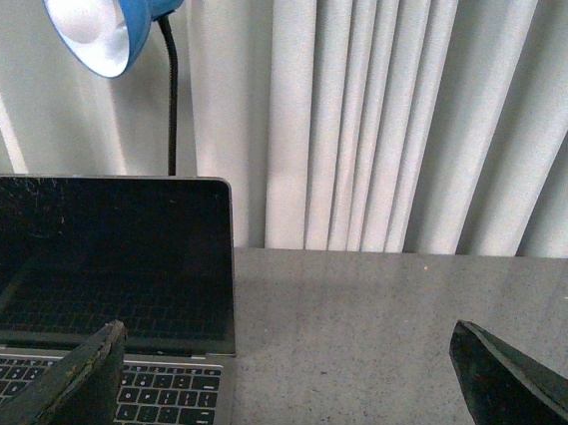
How far off is the blue lamp at [104, 30] from the fingertips in each gripper direction? 142 mm to the left, 59 mm up, 334 mm forward
